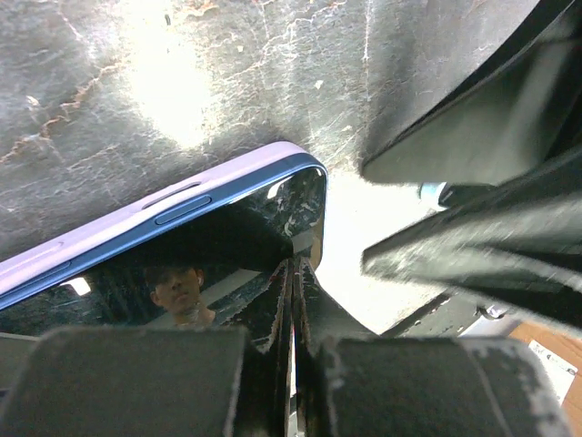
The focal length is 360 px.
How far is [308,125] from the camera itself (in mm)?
135

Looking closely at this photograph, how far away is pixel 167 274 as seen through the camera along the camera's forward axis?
0.115m

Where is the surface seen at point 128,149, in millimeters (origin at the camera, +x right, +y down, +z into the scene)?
(-48, -20, 101)

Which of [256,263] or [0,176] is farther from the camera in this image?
[256,263]

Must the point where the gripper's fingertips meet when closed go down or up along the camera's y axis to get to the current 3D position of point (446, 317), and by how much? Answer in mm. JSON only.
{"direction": "down", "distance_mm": 83}

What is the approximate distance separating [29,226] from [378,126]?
0.438 ft

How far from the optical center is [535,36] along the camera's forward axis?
0.387 feet

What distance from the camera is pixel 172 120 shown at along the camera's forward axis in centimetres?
10.4

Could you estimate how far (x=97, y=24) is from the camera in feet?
0.270

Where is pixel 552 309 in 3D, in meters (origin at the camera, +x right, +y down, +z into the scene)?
(0.085, 0.030, 0.117)

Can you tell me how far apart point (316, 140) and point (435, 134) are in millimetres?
49

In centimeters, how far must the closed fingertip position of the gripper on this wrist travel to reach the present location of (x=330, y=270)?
5.5

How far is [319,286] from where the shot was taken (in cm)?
11.0

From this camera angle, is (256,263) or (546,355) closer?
(256,263)

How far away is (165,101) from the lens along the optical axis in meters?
0.100

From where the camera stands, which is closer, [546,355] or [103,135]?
[103,135]

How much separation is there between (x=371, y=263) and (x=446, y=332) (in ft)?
1.063

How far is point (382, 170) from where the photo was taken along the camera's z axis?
6.40 inches

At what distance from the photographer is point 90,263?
3.78 inches

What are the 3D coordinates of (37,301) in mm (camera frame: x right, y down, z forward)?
(-68, 22, 93)

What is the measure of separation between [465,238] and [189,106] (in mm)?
91

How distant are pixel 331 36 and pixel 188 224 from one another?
7.9 centimetres

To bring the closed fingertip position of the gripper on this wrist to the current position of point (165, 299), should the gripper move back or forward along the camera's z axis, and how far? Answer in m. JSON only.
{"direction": "back", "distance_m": 0.028}

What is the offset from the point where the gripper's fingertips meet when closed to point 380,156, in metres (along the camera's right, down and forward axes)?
(0.039, -0.047, 0.008)

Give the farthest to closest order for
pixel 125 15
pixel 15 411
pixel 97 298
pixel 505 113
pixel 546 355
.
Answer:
pixel 546 355
pixel 505 113
pixel 97 298
pixel 125 15
pixel 15 411

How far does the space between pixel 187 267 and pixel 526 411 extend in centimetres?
10.5

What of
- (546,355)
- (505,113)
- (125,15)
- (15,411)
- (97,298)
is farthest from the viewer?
(546,355)
